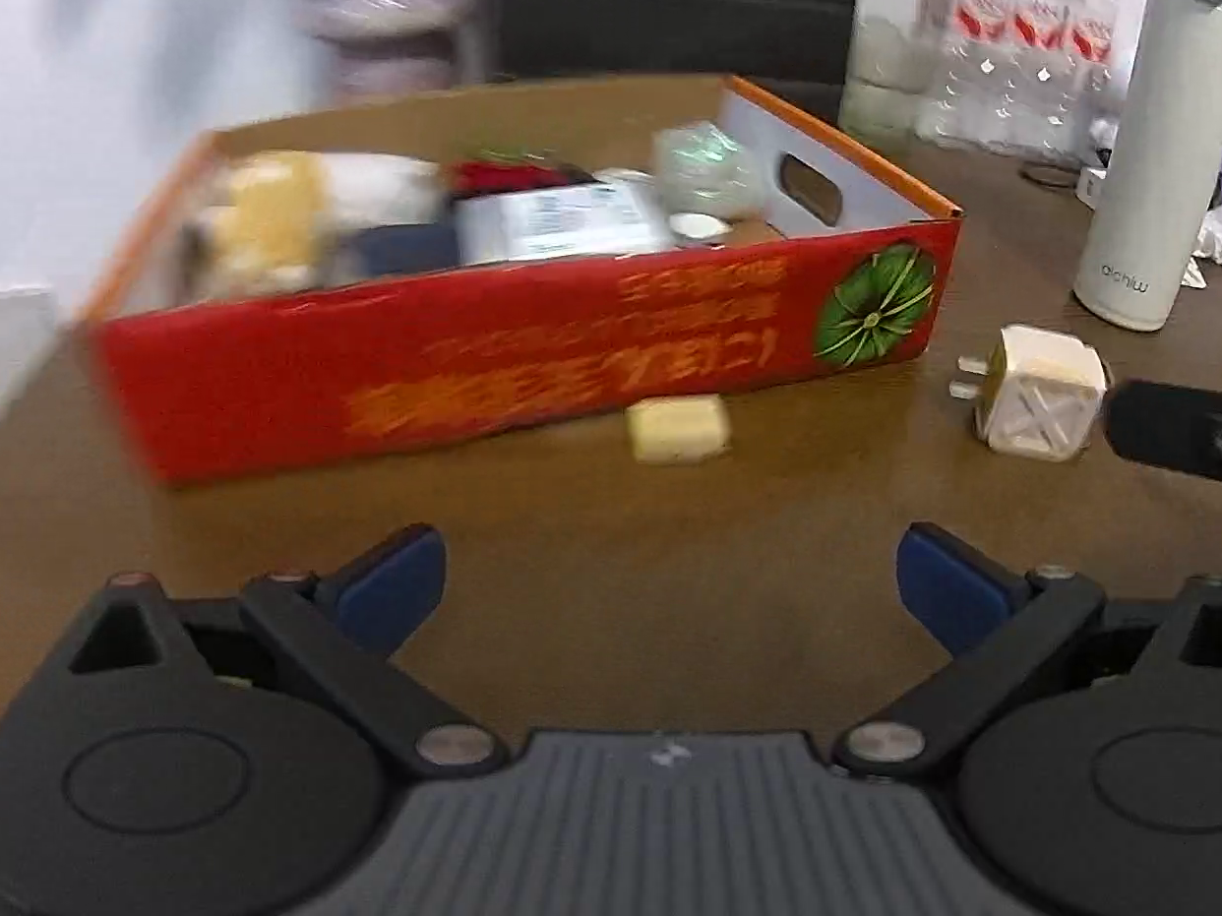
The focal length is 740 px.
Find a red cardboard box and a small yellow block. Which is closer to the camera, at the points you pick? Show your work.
Red cardboard box: at (251, 386), depth: about 20.6 cm
Small yellow block: at (672, 430), depth: about 25.4 cm
Depths: 20.6 < 25.4
Closer: red cardboard box
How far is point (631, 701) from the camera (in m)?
0.178
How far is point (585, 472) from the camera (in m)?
0.249
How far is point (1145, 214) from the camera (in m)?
0.329
